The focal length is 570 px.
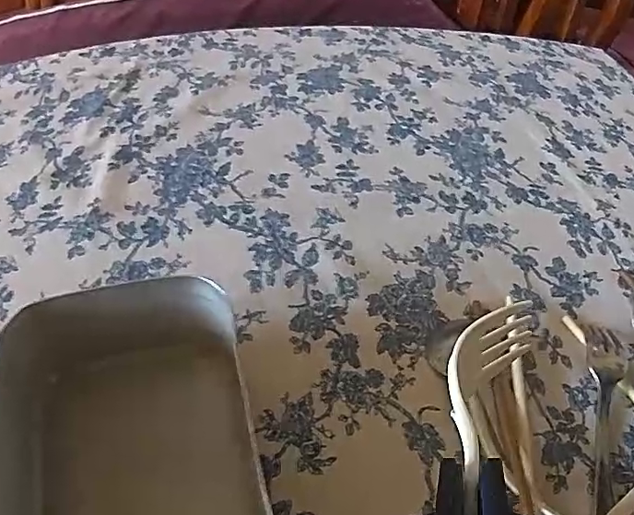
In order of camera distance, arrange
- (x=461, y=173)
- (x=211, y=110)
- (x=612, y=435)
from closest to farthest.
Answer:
(x=612, y=435) → (x=461, y=173) → (x=211, y=110)

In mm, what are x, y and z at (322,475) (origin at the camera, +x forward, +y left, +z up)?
(260, 0, -104)

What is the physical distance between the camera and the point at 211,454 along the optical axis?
0.266 metres

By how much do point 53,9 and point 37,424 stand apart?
1.102 meters

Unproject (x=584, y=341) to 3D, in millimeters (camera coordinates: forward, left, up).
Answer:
(321, -165, -51)

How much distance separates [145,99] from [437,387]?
39.6 centimetres

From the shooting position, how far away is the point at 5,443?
0.223m

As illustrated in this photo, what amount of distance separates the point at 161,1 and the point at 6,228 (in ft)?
2.714

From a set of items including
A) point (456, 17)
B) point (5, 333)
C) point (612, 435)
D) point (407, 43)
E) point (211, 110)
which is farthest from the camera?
point (456, 17)

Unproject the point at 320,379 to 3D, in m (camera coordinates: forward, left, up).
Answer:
(0.300, -0.001, -0.065)

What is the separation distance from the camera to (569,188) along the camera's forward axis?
445 mm

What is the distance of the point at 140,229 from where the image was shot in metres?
0.379

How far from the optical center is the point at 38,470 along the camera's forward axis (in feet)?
0.823

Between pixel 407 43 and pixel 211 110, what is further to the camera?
pixel 407 43

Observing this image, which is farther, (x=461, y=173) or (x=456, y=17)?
(x=456, y=17)

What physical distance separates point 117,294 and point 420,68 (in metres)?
0.438

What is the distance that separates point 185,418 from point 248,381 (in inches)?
1.58

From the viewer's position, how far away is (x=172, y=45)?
24.04 inches

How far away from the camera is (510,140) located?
1.615 ft

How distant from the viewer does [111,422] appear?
0.905 feet

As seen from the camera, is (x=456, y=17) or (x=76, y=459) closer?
(x=76, y=459)

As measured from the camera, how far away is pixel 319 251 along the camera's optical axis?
1.219 ft

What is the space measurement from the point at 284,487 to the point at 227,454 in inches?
1.31
